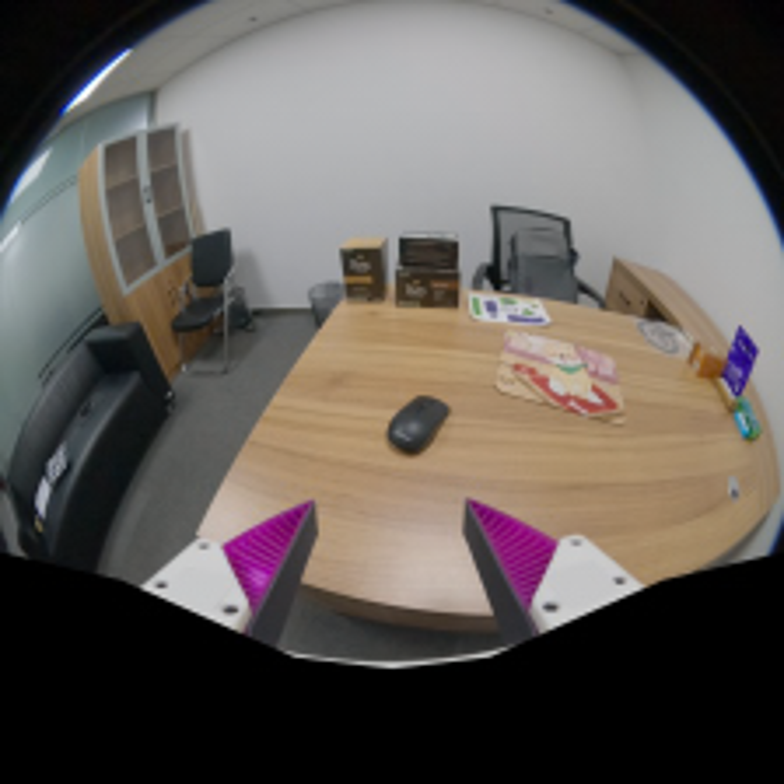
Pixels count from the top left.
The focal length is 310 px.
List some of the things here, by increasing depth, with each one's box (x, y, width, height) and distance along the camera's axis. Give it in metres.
1. black computer mouse: [388, 396, 60, 59], 0.410 m
2. brown cardboard box: [340, 238, 48, 63], 0.662 m
3. brown cardboard box: [396, 266, 66, 42], 0.676 m
4. white printed paper: [469, 294, 81, 32], 0.706 m
5. black chair: [472, 206, 134, 102], 1.155 m
6. black chair: [172, 228, 62, 146], 1.599 m
7. gray trash can: [308, 280, 35, 46], 2.001 m

